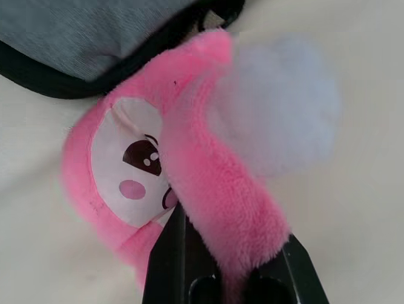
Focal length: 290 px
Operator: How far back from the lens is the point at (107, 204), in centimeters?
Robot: 10.1
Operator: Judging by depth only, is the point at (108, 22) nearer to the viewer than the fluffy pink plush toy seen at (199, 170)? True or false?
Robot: False.
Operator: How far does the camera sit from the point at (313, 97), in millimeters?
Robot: 100
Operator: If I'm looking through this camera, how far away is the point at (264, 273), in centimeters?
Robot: 5.7
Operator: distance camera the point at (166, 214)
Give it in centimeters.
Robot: 9.8
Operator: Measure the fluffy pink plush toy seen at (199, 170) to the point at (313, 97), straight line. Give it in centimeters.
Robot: 5.5
